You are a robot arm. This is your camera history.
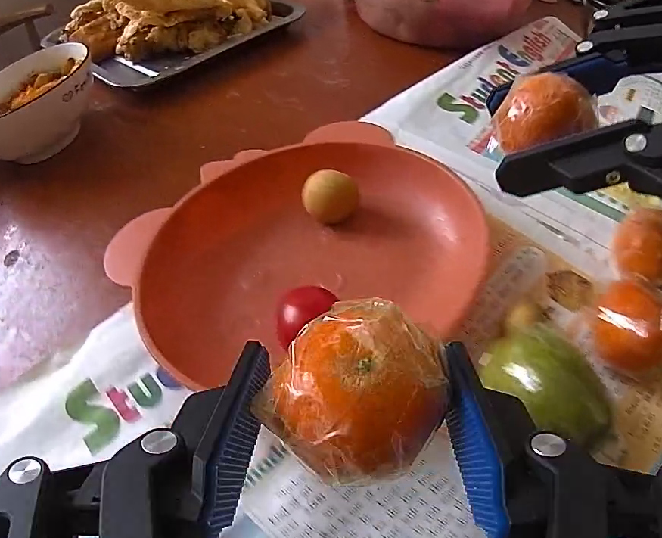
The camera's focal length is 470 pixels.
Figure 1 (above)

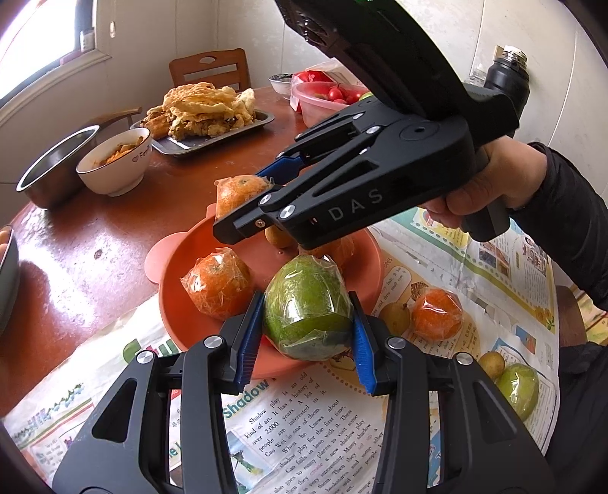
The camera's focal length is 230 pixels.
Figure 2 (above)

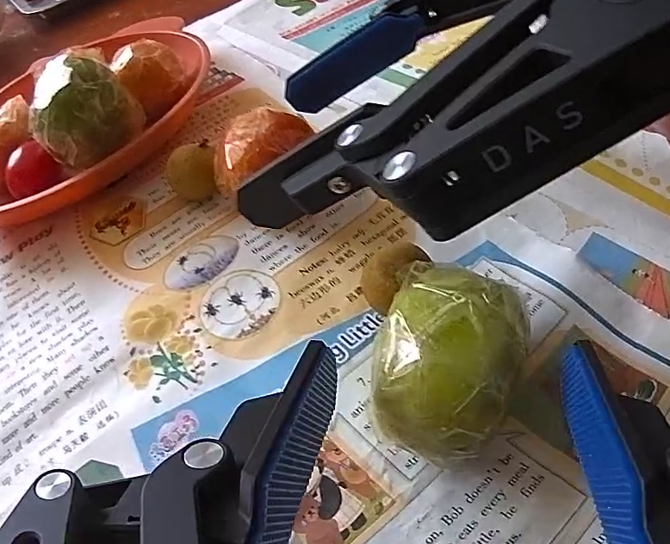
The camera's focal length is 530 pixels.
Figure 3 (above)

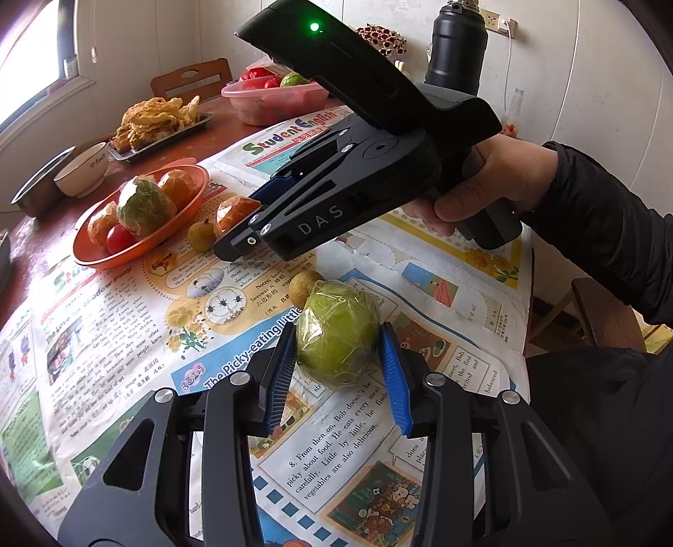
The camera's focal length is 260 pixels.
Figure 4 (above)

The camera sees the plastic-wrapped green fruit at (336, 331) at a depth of 3.9 inches.
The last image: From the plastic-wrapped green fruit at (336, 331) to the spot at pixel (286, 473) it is 2.9 inches.
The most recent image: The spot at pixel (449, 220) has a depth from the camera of 5.8 inches.
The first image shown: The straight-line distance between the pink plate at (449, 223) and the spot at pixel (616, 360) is 3.9 inches.
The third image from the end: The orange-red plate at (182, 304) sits 5.2 inches from the camera.
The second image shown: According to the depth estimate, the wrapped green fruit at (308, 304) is 3.5 inches from the camera.
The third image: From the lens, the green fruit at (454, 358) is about 4.5 inches away.
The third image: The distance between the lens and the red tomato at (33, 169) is 8.1 inches.
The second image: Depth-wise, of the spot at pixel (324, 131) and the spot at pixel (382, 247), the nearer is the spot at pixel (324, 131).
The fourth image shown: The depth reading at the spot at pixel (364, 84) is 3.3 inches.
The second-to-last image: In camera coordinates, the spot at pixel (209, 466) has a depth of 2.8 inches.
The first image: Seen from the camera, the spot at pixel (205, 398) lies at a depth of 3.7 inches.
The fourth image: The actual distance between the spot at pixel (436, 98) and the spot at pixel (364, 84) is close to 1.5 inches.
